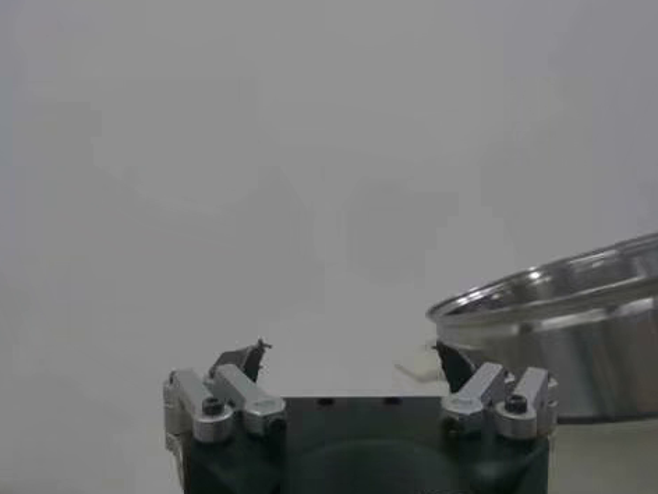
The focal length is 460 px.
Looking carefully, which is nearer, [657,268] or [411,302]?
[657,268]

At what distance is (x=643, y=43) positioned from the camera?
2.580ft

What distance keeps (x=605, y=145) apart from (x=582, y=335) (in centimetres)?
63.0

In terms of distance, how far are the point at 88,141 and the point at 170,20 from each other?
0.213 metres

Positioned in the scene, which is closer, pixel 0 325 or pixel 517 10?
pixel 0 325

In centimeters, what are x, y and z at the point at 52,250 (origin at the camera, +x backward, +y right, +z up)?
(-63.3, -38.6, -0.5)

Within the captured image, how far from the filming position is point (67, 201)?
2.090 feet

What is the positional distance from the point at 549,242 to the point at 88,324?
709mm

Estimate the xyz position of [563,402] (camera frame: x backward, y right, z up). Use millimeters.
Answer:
(-275, 141, -93)

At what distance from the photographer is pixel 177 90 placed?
665mm

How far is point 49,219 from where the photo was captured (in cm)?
63.3

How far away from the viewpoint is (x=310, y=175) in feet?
2.270

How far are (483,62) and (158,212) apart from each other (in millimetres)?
561

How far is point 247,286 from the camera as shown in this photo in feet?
2.207

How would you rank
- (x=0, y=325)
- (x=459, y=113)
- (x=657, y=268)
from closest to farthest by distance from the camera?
(x=657, y=268)
(x=0, y=325)
(x=459, y=113)

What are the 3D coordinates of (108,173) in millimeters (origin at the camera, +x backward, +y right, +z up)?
(-646, -314, 104)

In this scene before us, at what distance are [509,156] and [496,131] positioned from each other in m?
0.045

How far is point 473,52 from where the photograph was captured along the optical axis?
29.11 inches

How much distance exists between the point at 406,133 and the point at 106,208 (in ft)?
1.504

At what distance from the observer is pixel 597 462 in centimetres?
27.0

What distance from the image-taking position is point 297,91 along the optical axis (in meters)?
0.693

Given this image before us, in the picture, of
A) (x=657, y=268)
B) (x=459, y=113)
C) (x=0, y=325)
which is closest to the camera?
(x=657, y=268)
